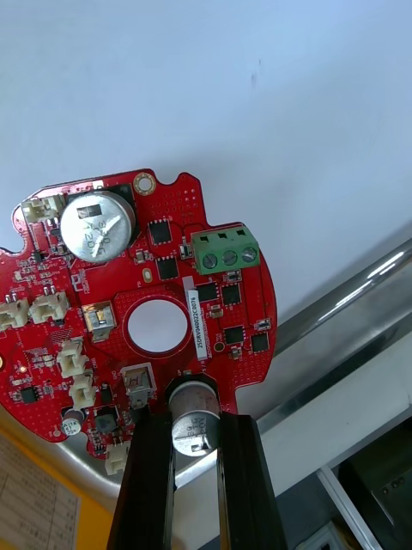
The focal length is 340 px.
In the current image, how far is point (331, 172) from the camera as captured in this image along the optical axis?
6.40 inches

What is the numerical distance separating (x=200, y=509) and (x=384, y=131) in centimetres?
25.0

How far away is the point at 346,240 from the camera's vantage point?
0.580 feet

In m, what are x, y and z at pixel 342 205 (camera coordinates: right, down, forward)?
(0.073, -0.031, 0.170)

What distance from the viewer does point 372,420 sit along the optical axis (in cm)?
23.1

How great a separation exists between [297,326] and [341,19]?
14.4 cm

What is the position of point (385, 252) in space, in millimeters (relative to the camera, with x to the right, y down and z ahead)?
(104, -8, 185)

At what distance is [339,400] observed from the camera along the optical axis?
8.55 inches

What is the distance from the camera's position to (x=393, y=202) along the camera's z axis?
176 millimetres

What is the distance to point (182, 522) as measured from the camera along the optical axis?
8.73 inches

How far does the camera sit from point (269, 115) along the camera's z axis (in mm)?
148

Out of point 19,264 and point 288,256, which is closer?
point 19,264

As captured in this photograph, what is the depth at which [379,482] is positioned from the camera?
16.58 inches

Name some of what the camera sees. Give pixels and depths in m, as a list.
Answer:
- round red circuit board [171,275]: 0.101 m

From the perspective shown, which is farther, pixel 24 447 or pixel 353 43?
pixel 24 447

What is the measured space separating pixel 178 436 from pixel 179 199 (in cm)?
6.7

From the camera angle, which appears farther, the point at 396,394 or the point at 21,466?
the point at 396,394

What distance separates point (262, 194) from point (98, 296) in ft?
0.307
